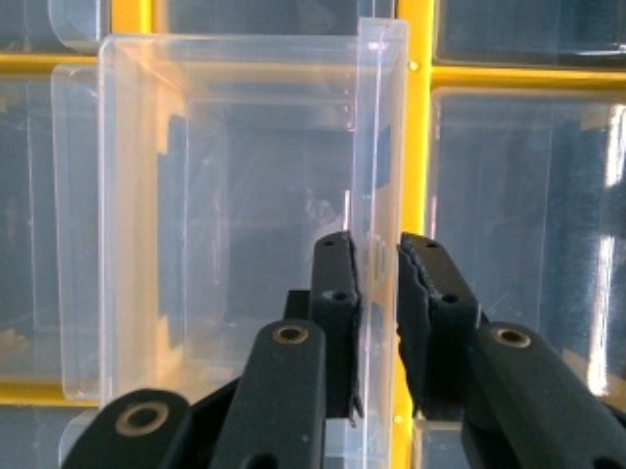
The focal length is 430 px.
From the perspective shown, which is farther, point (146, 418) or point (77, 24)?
point (77, 24)

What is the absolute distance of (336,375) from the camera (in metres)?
0.08

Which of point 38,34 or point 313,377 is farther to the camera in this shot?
point 38,34

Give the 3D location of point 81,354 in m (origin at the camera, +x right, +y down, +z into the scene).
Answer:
(-0.077, 0.040, 0.146)

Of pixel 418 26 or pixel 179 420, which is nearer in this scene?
pixel 179 420

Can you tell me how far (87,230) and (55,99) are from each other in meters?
0.04

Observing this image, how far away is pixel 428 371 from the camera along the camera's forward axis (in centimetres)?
7.6

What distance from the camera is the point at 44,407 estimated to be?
164mm

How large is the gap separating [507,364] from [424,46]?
0.11 metres

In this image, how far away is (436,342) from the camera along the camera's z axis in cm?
7.5

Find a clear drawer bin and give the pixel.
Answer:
(212, 226)

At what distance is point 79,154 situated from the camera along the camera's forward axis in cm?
14.1

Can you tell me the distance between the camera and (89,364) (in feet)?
0.48

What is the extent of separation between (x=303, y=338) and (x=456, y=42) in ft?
0.42

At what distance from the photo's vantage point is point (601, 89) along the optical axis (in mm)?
144

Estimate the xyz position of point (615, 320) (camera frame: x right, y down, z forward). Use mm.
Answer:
(116, 33, 156)

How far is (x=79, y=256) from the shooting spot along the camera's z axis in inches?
5.66
